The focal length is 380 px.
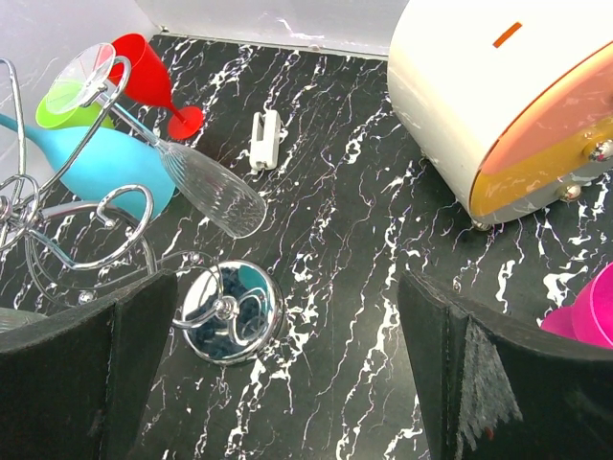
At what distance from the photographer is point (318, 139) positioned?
594mm

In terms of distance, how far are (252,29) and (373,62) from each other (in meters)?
0.263

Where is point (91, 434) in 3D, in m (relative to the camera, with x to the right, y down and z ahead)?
(-0.050, 0.047, 0.087)

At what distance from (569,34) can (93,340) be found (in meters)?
0.324

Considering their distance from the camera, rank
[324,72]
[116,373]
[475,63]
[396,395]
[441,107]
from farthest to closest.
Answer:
[324,72], [396,395], [441,107], [475,63], [116,373]

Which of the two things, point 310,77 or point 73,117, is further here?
point 310,77

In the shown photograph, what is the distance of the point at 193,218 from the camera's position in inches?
23.82

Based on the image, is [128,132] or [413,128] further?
[128,132]

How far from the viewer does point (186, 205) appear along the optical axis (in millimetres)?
620

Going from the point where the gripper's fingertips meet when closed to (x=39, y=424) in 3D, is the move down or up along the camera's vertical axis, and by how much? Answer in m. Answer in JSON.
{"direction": "down", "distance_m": 0.019}

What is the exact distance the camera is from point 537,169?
33.5 cm

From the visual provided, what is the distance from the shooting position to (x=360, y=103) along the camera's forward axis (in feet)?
1.962

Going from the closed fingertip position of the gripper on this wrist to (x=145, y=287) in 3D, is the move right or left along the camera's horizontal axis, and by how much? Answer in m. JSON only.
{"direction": "left", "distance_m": 0.043}

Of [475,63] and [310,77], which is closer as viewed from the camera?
[475,63]

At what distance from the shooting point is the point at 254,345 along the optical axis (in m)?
0.477

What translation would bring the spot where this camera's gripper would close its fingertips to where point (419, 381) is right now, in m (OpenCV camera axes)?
(0.045, 0.033, -0.025)

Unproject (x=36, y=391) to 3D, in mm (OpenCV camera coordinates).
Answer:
(-50, 29, 68)

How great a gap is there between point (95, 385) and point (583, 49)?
1.051ft

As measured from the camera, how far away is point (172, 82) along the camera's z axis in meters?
0.754

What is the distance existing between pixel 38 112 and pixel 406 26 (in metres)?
0.536

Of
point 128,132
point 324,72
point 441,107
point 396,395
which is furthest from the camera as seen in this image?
point 128,132

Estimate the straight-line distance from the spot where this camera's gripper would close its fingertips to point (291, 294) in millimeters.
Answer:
364

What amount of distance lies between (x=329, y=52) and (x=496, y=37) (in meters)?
0.429

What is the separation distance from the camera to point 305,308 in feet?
1.621

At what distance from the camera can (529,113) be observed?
26.6cm

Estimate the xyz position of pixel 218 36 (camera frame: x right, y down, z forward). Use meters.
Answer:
(-0.181, -0.403, 0.768)

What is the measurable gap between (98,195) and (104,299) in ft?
0.907
